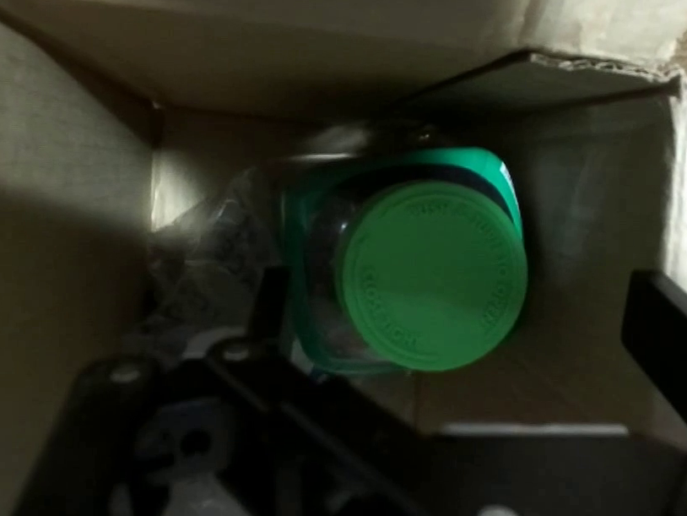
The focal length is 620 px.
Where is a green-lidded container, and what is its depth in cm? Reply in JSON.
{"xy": [405, 255], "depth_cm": 18.9}
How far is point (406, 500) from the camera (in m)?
0.073
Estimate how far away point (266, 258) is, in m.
0.274
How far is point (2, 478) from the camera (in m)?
0.160
